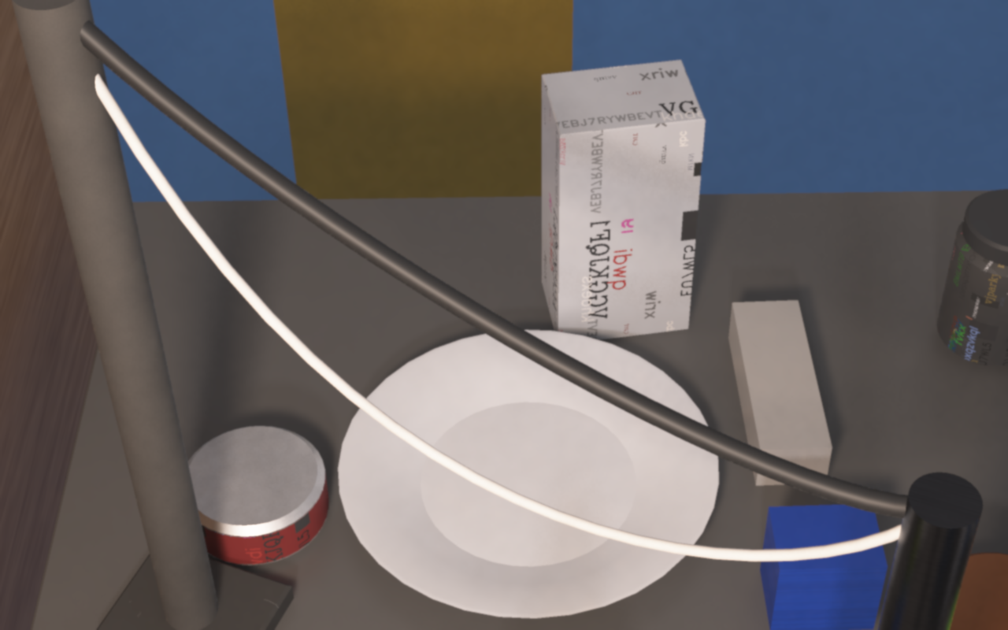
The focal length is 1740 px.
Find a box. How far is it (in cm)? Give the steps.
Location: (620, 198)
Edge pixels: (542, 200), (698, 200)
Size in the image = 698 - 542 = 156 px
Real size ≈ 10.0 cm
Distance = focal length * real size / size in the image = 1740 * 10.0 / 156 = 111.5 cm
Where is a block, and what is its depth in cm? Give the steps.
Location: (778, 384)
Edge pixels: (740, 396), (815, 381)
Size in the image = sqrt((815 - 740)^2 + (396 - 381)^2) = 76 px
Real size ≈ 4.7 cm
Distance = focal length * real size / size in the image = 1740 * 4.7 / 76 = 107.6 cm
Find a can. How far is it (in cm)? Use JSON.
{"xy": [259, 494], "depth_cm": 101.1}
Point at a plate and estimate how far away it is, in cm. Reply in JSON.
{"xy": [532, 458], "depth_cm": 106.9}
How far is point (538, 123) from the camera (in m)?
2.259
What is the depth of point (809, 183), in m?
2.722
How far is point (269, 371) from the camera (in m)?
1.132
